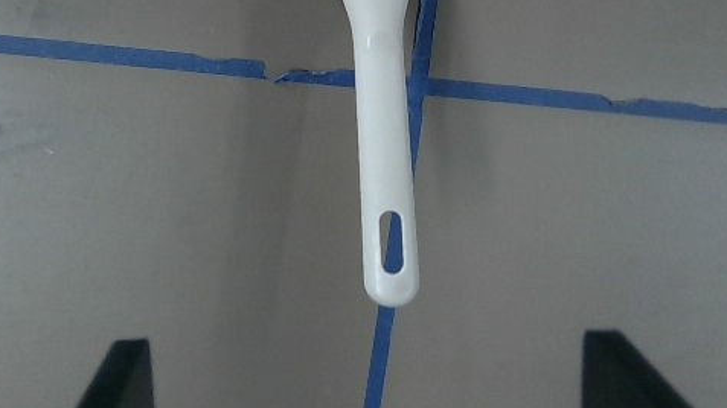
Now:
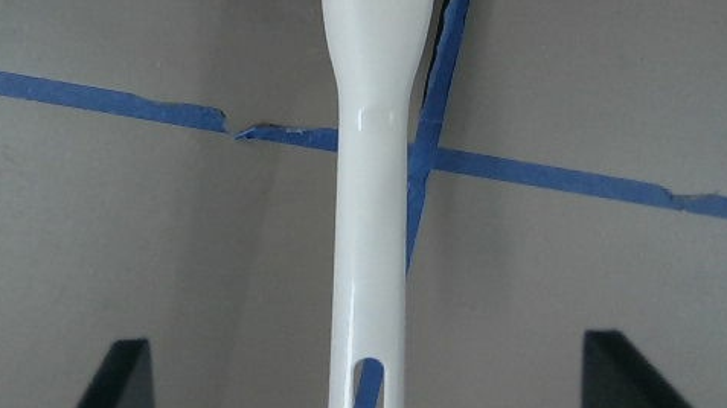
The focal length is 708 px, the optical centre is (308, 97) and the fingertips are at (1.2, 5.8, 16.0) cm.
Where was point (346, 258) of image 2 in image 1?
[367, 142]
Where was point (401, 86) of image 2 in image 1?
[397, 15]
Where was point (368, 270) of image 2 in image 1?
[383, 149]
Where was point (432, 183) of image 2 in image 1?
[426, 106]
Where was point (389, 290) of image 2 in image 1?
[400, 165]
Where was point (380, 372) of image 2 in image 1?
[398, 222]
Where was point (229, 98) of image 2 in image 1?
[267, 51]
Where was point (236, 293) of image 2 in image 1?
[283, 205]
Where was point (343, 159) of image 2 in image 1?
[359, 73]
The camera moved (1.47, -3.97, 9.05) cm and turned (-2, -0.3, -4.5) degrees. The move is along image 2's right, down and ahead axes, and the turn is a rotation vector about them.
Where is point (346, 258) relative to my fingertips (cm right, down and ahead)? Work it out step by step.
Match in image 1: (367, 142)
Lens distortion: small
With the camera's turn undone = (367, 142) rotated by (2, 0.3, 4.5) degrees = (368, 122)
Shift in y = 122 - 258 = -136 px
Pixels from centre = 122 - 97 = 25 px
Depth = (focal length * move down - pixels from centre * move ahead) / shift = (708 * (-3.97) - 25 * 9.05) / (-136) = (-2810.76 - 226.25) / (-136) = -3037.01 / (-136) = 22.3 cm
Right of the camera = (x - centre x) * depth / focal length = (346 - 308) * 22.3 / 708 = 1.2 cm
Down from the camera = (y - centre y) * depth / focal length = (258 - 97) * 22.3 / 708 = 5.1 cm
Offset = (right, down, depth) - fingertips = (1.2, 5.1, 22.3) - (1.2, 5.8, 16.0) = (0.0, -0.7, 6.3) cm
Would the fingertips close on that exact spot? no
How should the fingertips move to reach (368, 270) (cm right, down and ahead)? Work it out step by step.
Match in image 1: (383, 149)
Lens distortion: small
With the camera's turn undone = (383, 149) rotated by (2, 0.3, 4.5) degrees = (383, 130)
Shift in y = 130 - 270 = -140 px
Pixels from centre = 130 - 97 = 33 px
Depth = (focal length * move down - pixels from centre * move ahead) / shift = (708 * (-3.97) - 33 * 9.05) / (-140) = (-2810.76 - 298.65) / (-140) = -3109.41 / (-140) = 22.2 cm
Right of the camera = (x - centre x) * depth / focal length = (368 - 308) * 22.2 / 708 = 1.9 cm
Down from the camera = (y - centre y) * depth / focal length = (270 - 97) * 22.2 / 708 = 5.4 cm
Offset = (right, down, depth) - fingertips = (1.9, 5.4, 22.2) - (1.2, 5.8, 16.0) = (0.7, -0.4, 6.2) cm
Would the fingertips close on that exact spot? no
